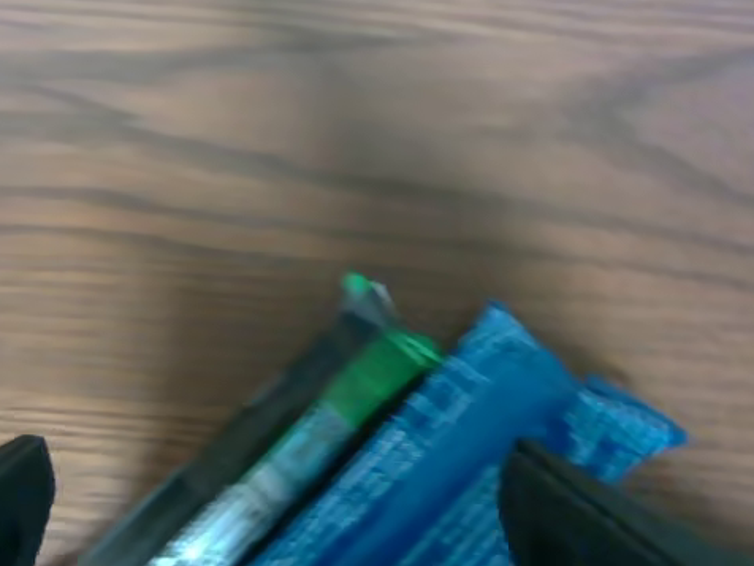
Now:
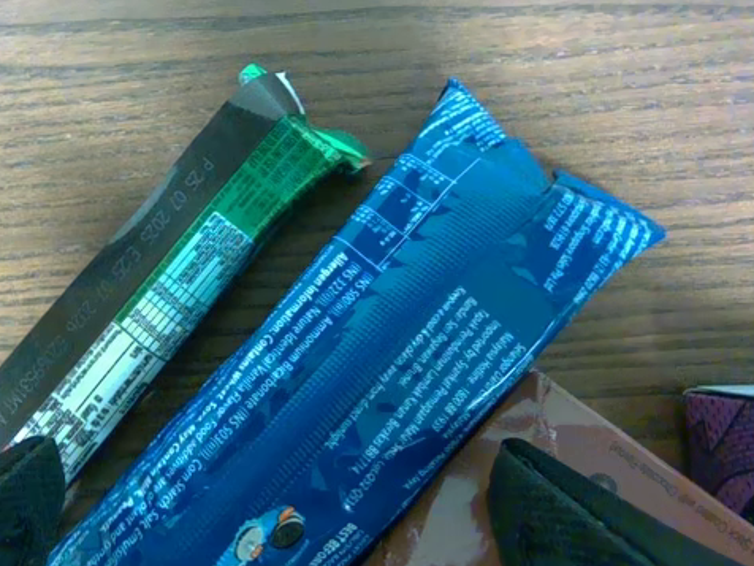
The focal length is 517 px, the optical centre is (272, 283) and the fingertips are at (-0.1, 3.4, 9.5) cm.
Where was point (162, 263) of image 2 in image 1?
[279, 443]
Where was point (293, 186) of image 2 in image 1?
[387, 383]
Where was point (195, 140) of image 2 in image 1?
[312, 337]
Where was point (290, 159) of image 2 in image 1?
[386, 362]
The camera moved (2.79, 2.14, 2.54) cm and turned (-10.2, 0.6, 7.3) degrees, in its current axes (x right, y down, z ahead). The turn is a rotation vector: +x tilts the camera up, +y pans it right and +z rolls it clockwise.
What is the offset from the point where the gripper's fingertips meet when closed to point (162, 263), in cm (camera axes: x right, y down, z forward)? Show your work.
In image 1: (279, 443)
Lens distortion: small
Without the rotation = (279, 443) rotated by (10.2, -0.6, -7.3) degrees = (287, 345)
Shift in x = 287 − 162 = 125 px
Pixels from centre = 287 − 272 = 15 px
Depth = (focal length × move right − pixels from centre × move ahead) ÷ shift = (517 × 2.79 − 15 × 2.54) ÷ 125 = (1442.43 − 38.1) ÷ 125 = 1404.33 ÷ 125 = 11.2 cm
Right of the camera = (x − centre x) × depth ÷ focal length = (162 − 272) × 11.2 ÷ 517 = -2.4 cm
Down from the camera = (y − centre y) × depth ÷ focal length = (263 − 283) × 11.2 ÷ 517 = -0.4 cm
From the fingertips = (right, down, depth) − fingertips = (-2.4, -0.4, 11.2) − (-0.1, 3.4, 9.5) = (-2.3, -3.8, 1.7) cm
Between the fingers? no
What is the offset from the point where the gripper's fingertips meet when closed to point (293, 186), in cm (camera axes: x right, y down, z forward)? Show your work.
In image 1: (387, 383)
Lens distortion: small
Without the rotation = (387, 383) rotated by (10.2, -0.6, -7.3) degrees = (385, 275)
Shift in x = 385 − 293 = 92 px
Pixels from centre = 385 − 272 = 113 px
Depth = (focal length × move right − pixels from centre × move ahead) ÷ shift = (517 × 2.79 − 113 × 2.54) ÷ 92 = (1442.43 − 287.02) ÷ 92 = 1155.41 ÷ 92 = 12.6 cm
Right of the camera = (x − centre x) × depth ÷ focal length = (293 − 272) × 12.6 ÷ 517 = 0.5 cm
Down from the camera = (y − centre y) × depth ÷ focal length = (186 − 283) × 12.6 ÷ 517 = -2.4 cm
From the fingertips = (right, down, depth) − fingertips = (0.5, -2.4, 12.6) − (-0.1, 3.4, 9.5) = (0.6, -5.8, 3.1) cm
Between the fingers? no
